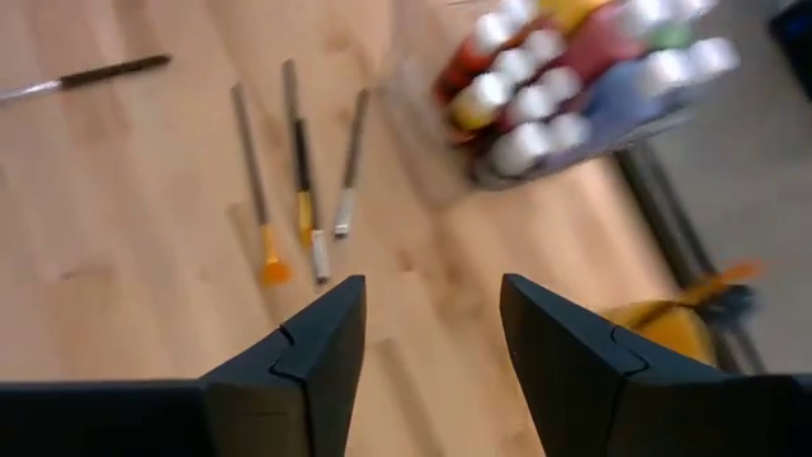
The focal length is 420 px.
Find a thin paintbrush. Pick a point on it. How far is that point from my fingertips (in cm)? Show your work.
Where the fingertips would meet: pixel (444, 295), depth ~ 10.9 cm
Thin paintbrush: pixel (311, 232), depth ~ 35.5 cm
Forward = object depth - fingertip depth = 35.5 - 10.9 = 24.6 cm
Right of the fingertips ~ -9.0 cm
Down from the fingertips ~ -1.2 cm
Total distance = sqrt(forward**2 + right**2 + down**2) = sqrt(24.6**2 + (-9.0)**2 + (-1.2)**2) = 26.2 cm
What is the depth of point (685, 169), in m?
1.70
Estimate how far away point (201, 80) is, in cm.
35.9
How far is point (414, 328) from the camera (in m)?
0.37
